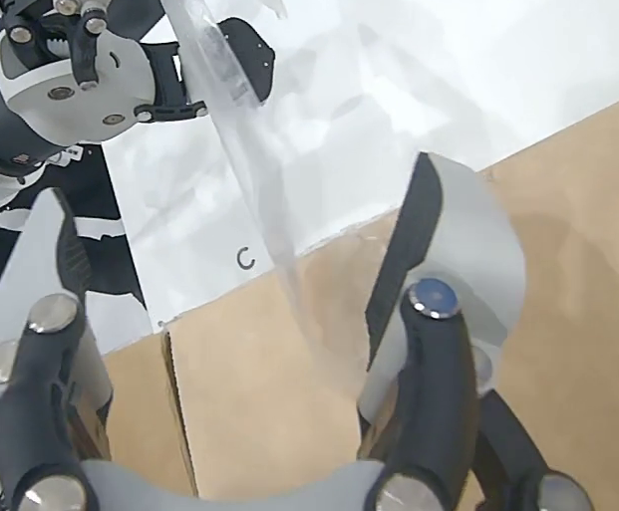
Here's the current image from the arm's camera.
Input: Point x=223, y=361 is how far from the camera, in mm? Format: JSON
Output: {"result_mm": 211}
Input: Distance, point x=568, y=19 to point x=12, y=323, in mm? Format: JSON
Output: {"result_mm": 323}
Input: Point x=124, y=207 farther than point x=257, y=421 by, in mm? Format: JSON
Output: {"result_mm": 271}
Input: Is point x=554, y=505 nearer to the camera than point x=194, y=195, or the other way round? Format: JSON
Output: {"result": "point x=554, y=505"}
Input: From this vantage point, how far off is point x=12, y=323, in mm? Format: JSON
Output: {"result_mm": 83}
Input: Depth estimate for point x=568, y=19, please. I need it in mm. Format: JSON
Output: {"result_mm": 277}
